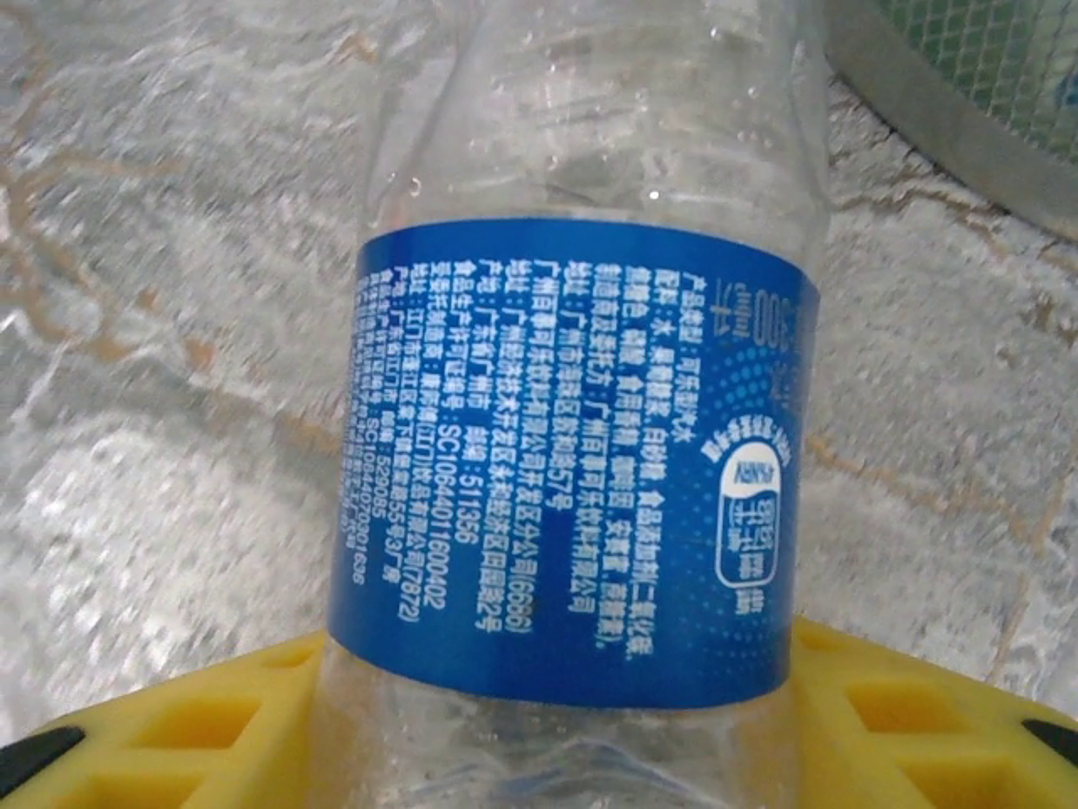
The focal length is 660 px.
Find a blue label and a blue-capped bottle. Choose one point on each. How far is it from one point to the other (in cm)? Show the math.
Blue label: pixel (578, 405), depth ≈ 6.1 cm
Blue-capped bottle: pixel (563, 599), depth ≈ 6.0 cm
Offset across the image ≈ 1.8 cm
Depth offset = 6.1 - 6.0 = 0.1 cm
Total distance = √(offset across the image² + depth offset²) = √(1.8² + 0.1²) = 1.8 cm
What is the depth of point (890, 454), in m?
0.117
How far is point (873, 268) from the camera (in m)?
0.121
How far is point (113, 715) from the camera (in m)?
0.066
